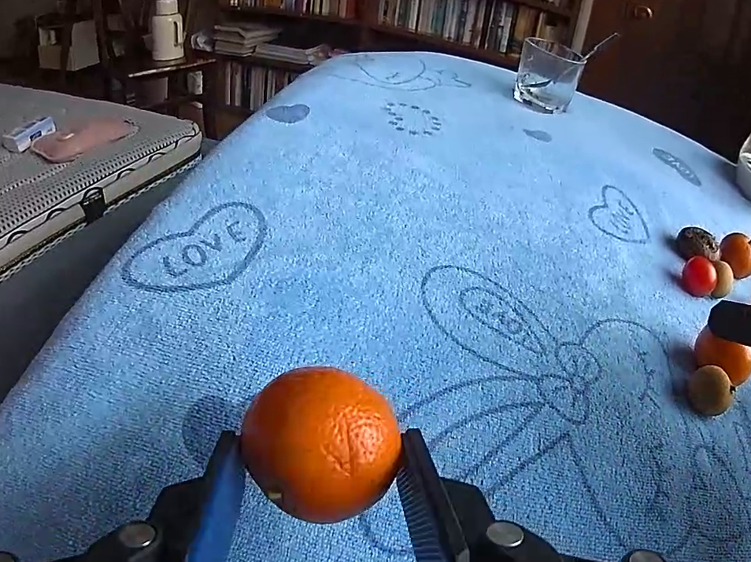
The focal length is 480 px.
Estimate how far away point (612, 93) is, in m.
1.546
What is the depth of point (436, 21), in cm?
163.0
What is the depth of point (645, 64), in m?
1.396
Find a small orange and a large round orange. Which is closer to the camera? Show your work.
Small orange: pixel (734, 362), depth ≈ 19.3 cm
Large round orange: pixel (323, 447), depth ≈ 10.1 cm
Depths: 10.1 < 19.3
Closer: large round orange
